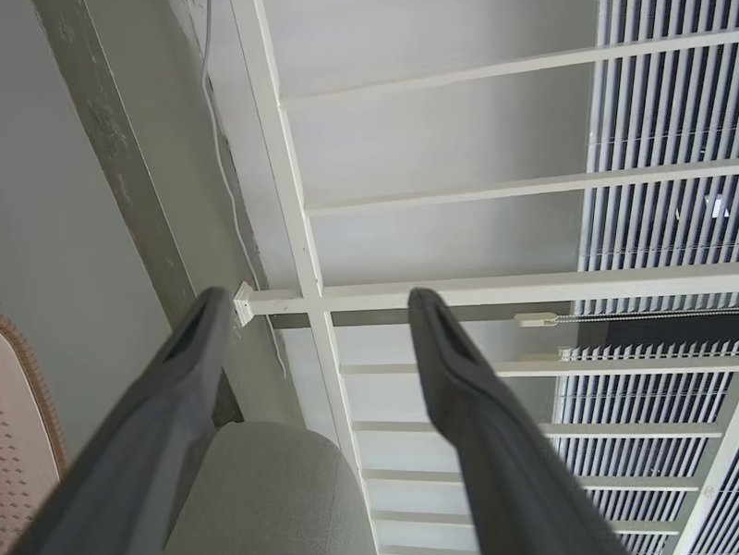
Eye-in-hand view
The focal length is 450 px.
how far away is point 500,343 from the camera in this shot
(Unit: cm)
113.5 cm
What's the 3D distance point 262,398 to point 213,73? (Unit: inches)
28.2 in
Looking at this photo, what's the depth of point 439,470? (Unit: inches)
49.9 in
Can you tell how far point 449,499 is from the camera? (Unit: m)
1.277 m
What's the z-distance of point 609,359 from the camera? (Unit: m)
1.030 m
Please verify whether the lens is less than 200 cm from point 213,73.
yes
